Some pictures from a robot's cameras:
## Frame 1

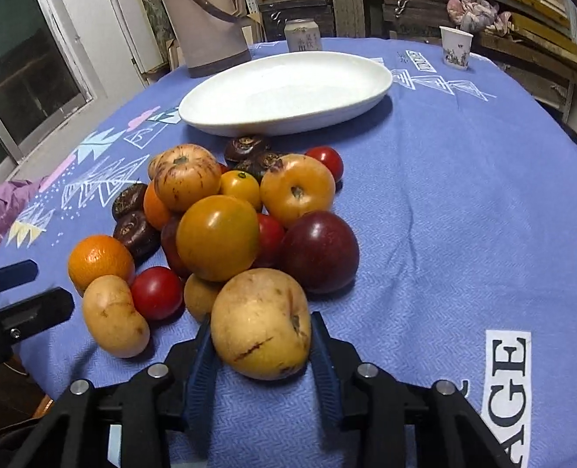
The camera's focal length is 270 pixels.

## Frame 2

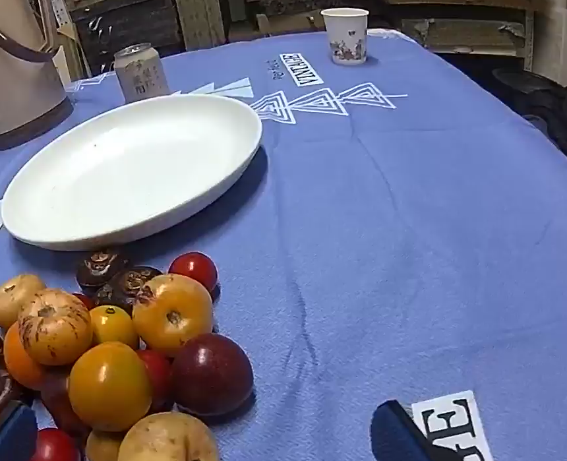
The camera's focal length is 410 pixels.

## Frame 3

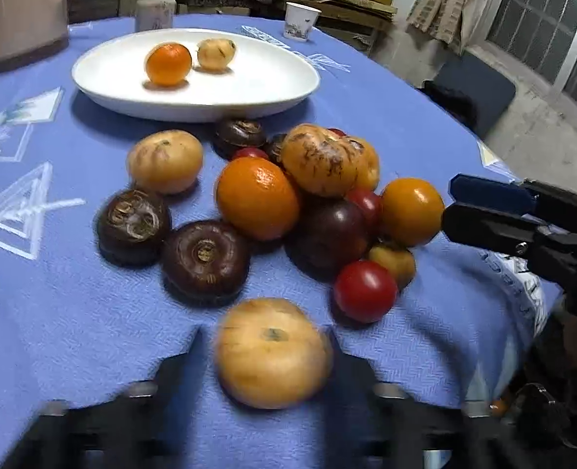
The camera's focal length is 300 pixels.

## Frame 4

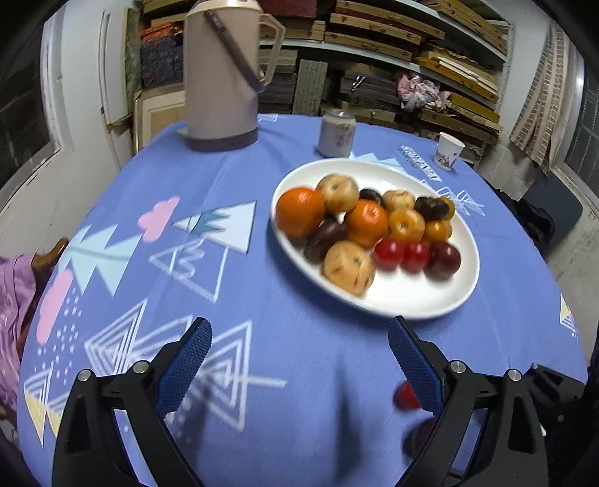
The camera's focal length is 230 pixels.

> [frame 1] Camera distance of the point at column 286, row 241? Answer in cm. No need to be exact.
~12 centimeters.
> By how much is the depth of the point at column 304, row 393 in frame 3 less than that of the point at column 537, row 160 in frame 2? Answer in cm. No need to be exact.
25 centimeters.
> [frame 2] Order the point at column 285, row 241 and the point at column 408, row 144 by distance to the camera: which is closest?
The point at column 285, row 241.
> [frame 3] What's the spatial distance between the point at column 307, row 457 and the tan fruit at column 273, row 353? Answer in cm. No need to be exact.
~5 centimeters.
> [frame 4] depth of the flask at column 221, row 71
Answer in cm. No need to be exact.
~28 centimeters.
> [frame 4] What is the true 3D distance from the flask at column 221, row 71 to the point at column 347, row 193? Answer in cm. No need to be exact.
~32 centimeters.
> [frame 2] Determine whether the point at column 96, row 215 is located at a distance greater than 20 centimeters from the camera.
Yes.
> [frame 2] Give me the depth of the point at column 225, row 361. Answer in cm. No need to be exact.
~17 centimeters.
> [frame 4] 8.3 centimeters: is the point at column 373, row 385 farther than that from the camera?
Yes.
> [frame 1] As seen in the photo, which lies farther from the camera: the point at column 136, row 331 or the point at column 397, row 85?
The point at column 397, row 85.
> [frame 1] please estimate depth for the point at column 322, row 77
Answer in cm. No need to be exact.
~33 centimeters.
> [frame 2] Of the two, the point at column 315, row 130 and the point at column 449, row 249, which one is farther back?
The point at column 315, row 130.
